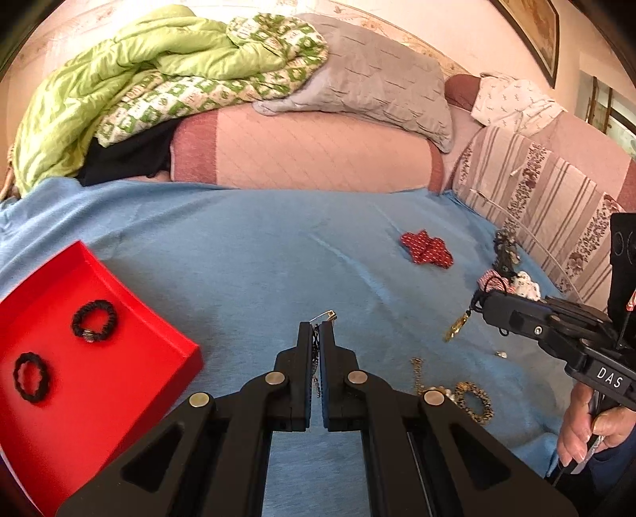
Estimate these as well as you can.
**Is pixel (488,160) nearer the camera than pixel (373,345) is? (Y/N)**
N.

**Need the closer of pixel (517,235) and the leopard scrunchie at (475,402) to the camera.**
The leopard scrunchie at (475,402).

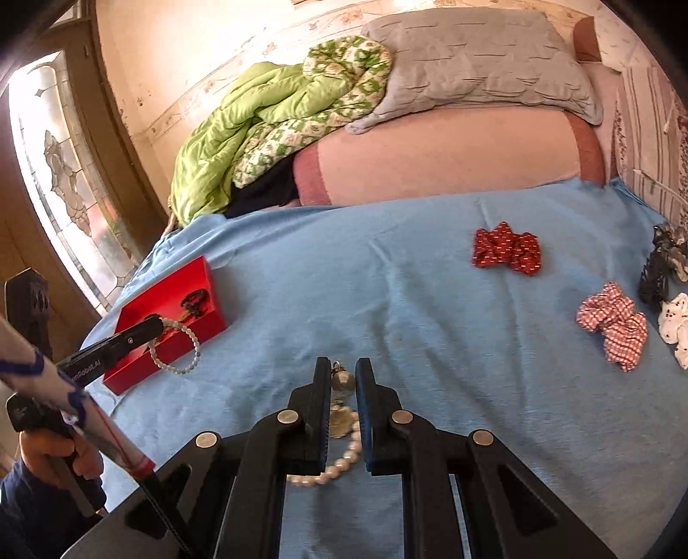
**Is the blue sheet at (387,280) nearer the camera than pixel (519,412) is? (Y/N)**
N.

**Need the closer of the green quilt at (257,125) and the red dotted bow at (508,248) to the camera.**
The red dotted bow.

